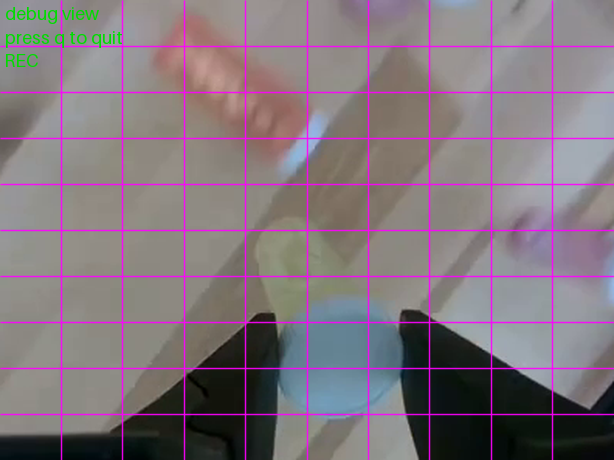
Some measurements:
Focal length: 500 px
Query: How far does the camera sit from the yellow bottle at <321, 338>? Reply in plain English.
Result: From the lens, the yellow bottle at <321, 338> is about 9.6 centimeters away.
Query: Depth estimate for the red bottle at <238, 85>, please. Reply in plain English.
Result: The red bottle at <238, 85> sits 19.2 centimeters from the camera.
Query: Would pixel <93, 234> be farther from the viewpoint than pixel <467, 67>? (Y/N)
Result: N
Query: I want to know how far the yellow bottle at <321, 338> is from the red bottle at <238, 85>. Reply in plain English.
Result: The straight-line distance between the yellow bottle at <321, 338> and the red bottle at <238, 85> is 12.6 centimeters.
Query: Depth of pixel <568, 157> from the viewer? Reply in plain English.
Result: The range from the camera to pixel <568, 157> is 24.6 centimeters.
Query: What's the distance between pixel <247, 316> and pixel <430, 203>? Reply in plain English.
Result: Pixel <247, 316> and pixel <430, 203> are 9.6 centimeters apart.
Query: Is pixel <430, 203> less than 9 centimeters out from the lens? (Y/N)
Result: N
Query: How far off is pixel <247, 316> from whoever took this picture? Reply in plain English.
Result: Pixel <247, 316> appears at a camera distance of 21.7 centimeters.
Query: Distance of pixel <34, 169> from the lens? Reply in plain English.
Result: The z-distance from the camera to pixel <34, 169> is 17.8 centimeters.
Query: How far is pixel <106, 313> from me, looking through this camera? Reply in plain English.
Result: The photo places pixel <106, 313> at a depth of 19.8 centimeters.
